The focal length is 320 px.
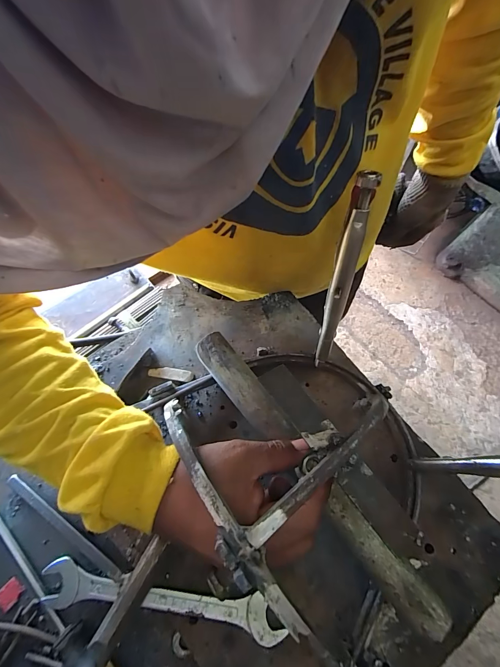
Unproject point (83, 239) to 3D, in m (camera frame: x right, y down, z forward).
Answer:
(-0.096, -0.054, 0.185)

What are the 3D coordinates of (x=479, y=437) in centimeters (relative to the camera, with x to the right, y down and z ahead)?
(82.5, 37.3, 114.8)

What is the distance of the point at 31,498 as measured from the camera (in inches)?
12.07

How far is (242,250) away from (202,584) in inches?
11.60

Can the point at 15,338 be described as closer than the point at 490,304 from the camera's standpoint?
Yes

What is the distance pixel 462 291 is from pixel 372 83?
1.438m

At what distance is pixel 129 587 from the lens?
26.0cm

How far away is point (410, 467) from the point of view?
301 mm

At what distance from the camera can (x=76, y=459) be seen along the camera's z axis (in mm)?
209

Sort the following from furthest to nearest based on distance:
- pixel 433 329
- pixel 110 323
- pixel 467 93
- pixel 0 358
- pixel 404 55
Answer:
pixel 433 329 → pixel 110 323 → pixel 467 93 → pixel 0 358 → pixel 404 55

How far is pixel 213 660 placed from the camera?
0.262m

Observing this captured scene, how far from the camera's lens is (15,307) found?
24.6cm

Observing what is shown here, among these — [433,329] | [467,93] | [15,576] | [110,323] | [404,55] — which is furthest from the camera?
[433,329]

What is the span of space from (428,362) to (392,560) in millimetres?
1158

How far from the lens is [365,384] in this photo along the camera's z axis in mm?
326

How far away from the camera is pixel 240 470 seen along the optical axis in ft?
0.725

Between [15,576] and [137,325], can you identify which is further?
[137,325]

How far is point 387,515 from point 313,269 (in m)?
0.210

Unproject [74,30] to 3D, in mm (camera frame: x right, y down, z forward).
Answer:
(-64, -110, 116)

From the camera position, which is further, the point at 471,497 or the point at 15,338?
the point at 471,497

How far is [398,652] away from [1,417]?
35.9cm

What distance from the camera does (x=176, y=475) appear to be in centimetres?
21.8

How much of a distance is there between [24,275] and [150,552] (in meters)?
0.240
